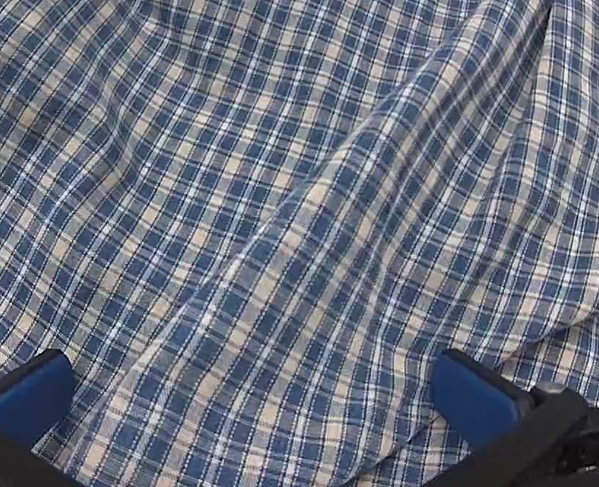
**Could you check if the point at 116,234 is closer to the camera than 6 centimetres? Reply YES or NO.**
NO

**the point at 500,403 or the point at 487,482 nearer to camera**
The point at 487,482

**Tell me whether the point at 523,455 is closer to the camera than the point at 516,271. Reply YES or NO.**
YES

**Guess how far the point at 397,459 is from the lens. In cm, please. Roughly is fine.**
14 centimetres

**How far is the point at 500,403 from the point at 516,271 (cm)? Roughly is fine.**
6 centimetres

